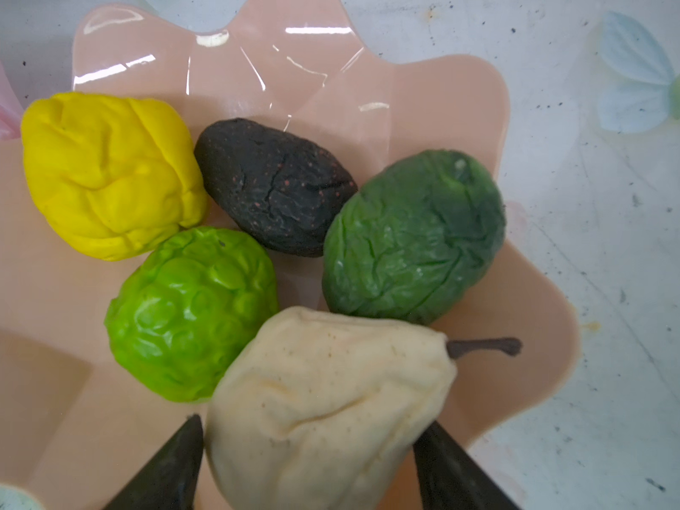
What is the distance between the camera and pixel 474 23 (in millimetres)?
216

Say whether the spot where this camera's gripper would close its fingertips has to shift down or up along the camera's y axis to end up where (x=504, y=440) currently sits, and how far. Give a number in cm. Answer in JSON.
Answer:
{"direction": "down", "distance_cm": 3.6}

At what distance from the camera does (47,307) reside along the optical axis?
12.5cm

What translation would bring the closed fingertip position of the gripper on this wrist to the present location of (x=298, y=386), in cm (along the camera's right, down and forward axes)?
(0.0, -2.2, -1.6)

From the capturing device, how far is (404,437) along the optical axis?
0.245 ft

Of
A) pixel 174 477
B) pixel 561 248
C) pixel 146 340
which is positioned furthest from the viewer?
pixel 561 248

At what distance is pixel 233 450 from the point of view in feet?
0.24

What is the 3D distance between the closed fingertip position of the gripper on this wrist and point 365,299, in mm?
46

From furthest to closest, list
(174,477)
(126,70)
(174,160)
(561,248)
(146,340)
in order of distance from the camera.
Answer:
(561,248), (126,70), (174,160), (146,340), (174,477)

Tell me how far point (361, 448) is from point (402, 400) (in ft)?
0.05

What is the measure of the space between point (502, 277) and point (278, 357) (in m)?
0.09

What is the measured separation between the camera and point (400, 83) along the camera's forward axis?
142mm

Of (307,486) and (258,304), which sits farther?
(258,304)

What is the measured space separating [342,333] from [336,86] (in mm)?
124

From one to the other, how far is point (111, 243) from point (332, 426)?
0.11 metres

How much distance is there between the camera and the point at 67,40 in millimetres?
210

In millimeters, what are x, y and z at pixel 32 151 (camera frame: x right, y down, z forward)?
(-109, -35, 92)

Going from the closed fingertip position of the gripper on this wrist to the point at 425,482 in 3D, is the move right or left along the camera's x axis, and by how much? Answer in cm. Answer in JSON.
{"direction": "right", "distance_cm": 3.6}

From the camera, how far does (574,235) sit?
18.2cm

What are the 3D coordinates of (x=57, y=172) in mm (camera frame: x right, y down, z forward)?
(-101, -28, 93)

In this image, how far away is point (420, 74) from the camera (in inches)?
5.37

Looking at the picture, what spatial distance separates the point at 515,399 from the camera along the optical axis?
0.10m

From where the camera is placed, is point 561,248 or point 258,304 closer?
point 258,304

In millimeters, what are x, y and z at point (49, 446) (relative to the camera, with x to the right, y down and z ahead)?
(-123, 76, 104)

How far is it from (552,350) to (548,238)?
0.332 feet

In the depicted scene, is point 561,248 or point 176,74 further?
point 561,248

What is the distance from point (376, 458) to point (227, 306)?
0.07m
